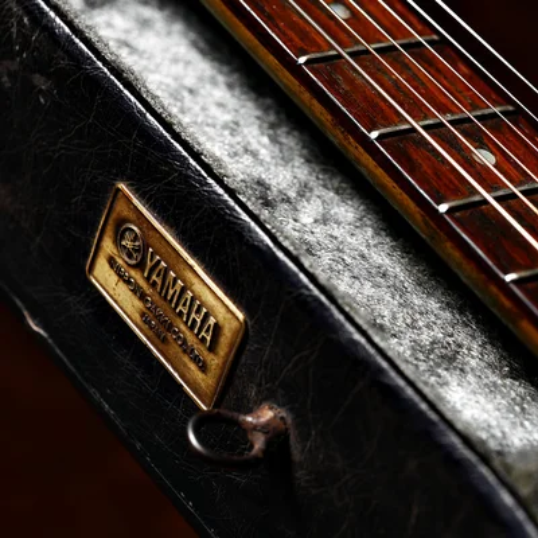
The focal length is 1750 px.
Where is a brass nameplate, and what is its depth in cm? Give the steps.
Location: (166, 296)
Opposite edges: (106, 210), (222, 382)
Apparent size = √((222 - 106)² + (382 - 210)²) = 207 px
True size ≈ 5.4 cm
Distance = focal length · true size / apparent size = 1750 · 5.4 / 207 = 45.7 cm
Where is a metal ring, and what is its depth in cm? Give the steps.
Location: (248, 423)
Opposite edges: (188, 440), (285, 424)
Apparent size = √((285 - 188)² + (440 - 424)²) = 98 px
True size ≈ 2.4 cm
Distance = focal length · true size / apparent size = 1750 · 2.4 / 98 = 42.9 cm
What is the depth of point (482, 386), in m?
0.432
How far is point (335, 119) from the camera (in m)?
0.470
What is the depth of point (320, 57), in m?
0.485
